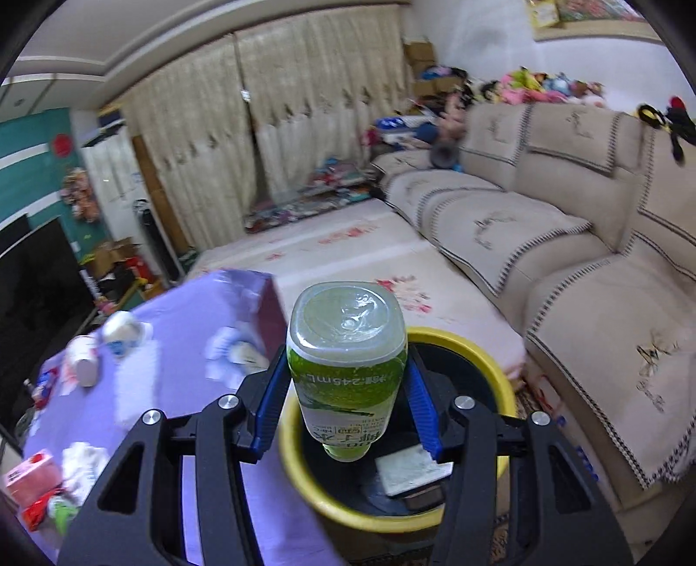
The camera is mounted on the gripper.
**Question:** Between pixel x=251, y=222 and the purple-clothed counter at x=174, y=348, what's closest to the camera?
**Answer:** The purple-clothed counter at x=174, y=348 is closest.

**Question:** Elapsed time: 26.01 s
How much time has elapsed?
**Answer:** 26.01 s

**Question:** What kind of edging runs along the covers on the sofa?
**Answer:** Dark, braided-looking trim

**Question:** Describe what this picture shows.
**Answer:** A gripper holds an upside-down green and white bottle above a yellow-rimmed bin in a living room with a beige sofa and a table covered in purple cloth.

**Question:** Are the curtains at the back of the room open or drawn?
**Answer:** The curtains are drawn.

